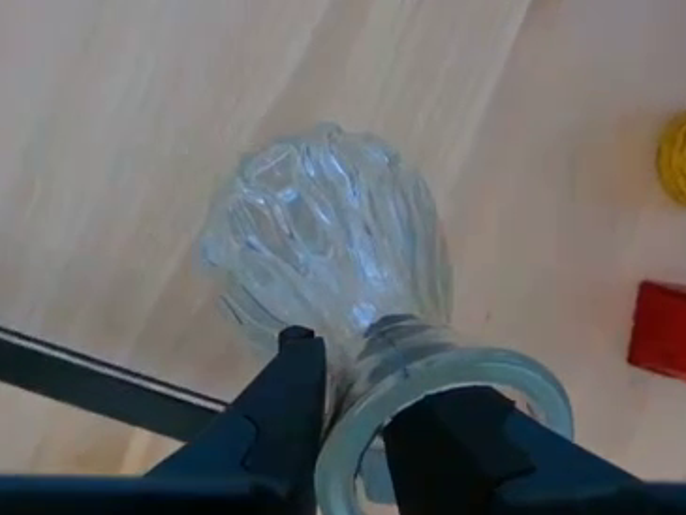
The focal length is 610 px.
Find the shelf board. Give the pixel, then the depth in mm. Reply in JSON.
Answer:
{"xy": [61, 109], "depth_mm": 174}

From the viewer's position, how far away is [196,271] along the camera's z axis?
7.30 inches

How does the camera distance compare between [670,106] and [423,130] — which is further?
[670,106]

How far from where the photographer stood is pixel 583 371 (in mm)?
376

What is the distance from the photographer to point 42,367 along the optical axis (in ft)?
0.498

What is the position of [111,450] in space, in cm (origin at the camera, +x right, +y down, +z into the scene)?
(-13.0, 10.8, 33.1)

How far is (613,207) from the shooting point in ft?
1.210

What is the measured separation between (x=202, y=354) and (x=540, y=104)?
256 mm

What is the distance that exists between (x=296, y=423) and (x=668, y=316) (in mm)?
340

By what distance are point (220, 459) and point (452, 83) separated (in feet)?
0.528

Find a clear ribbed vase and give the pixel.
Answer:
(324, 241)

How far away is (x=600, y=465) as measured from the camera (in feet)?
0.207

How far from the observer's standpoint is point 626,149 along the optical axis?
36.6 cm

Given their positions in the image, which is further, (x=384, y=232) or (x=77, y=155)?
(x=77, y=155)

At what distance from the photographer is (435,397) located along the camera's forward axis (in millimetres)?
80

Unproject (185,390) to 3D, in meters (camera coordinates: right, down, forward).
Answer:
(-0.050, 0.042, 0.189)

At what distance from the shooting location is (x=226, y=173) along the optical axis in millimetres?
185

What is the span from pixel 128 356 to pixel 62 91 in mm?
83

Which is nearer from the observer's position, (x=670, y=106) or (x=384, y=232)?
(x=384, y=232)
